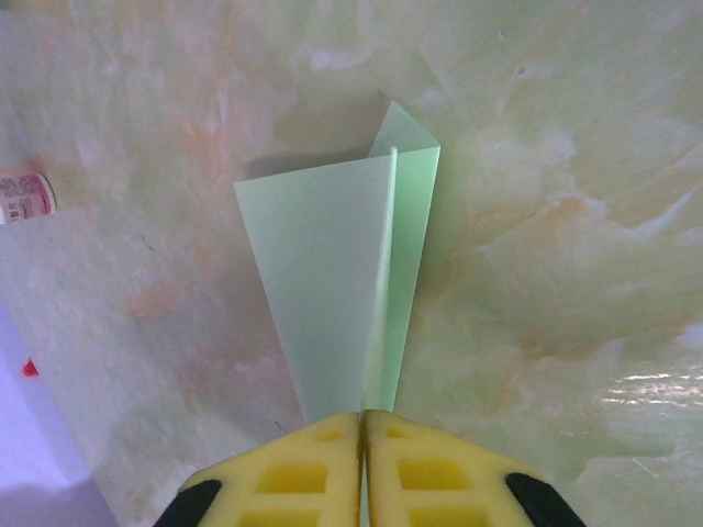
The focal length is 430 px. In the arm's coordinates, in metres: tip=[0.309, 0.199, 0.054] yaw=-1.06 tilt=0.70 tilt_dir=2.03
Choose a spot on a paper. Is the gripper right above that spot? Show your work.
Paper: pixel (335, 231)
Going straight down, the gripper lands at: (454, 347)
Offset right in the picture: about -0.039 m
Offset up in the picture: about 0.029 m
Picture right, in the arm's axes = (cos(yaw), sin(yaw)) = (cos(-1.06), sin(-1.06)) = (0.489, -0.872)
Picture up, in the arm's axes = (-sin(yaw), cos(yaw)) = (0.872, 0.489)
Move = offset right * picture right + offset up * picture up = -0.039 * (0.489, -0.872) + 0.029 * (0.872, 0.489) = (0.006, 0.048) m
Goal = tip + move = (0.309, 0.199) + (0.006, 0.048) = (0.315, 0.247) m
Distance to move = sqrt(0.006^2 + 0.048^2) = 0.048 m
Lined up (within 0.02 m)? 0.048 >= 0.02, so no
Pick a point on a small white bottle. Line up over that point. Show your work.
Small white bottle: pixel (28, 197)
Going straight down, the gripper lands at: (454, 347)
Offset right in the picture: about -0.297 m
Offset up in the picture: about 0.010 m
Picture right, in the arm's axes = (cos(yaw), sin(yaw)) = (cos(-1.06), sin(-1.06)) = (0.489, -0.872)
Picture up, in the arm's axes = (-sin(yaw), cos(yaw)) = (0.872, 0.489)
Move = offset right * picture right + offset up * picture up = -0.297 * (0.489, -0.872) + 0.010 * (0.872, 0.489) = (-0.137, 0.264) m
Goal = tip + move = (0.309, 0.199) + (-0.137, 0.264) = (0.172, 0.463) m
Distance to move = sqrt((-0.137)^2 + 0.264^2) = 0.297 m
Already lined up (within 0.02 m)? 0.297 >= 0.02, so no
